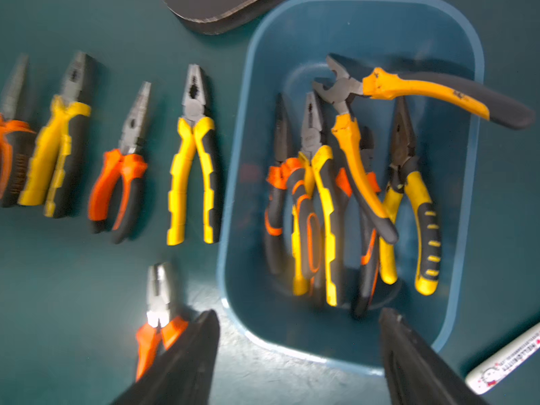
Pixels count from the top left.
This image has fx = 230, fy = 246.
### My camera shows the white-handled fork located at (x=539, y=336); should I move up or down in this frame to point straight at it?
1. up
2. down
2

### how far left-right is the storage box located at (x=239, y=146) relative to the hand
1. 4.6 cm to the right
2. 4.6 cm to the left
2

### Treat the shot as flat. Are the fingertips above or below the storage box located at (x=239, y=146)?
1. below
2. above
1

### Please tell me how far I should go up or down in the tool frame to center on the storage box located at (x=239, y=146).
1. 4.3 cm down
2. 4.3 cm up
2

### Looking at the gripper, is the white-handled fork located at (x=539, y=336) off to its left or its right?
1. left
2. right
2

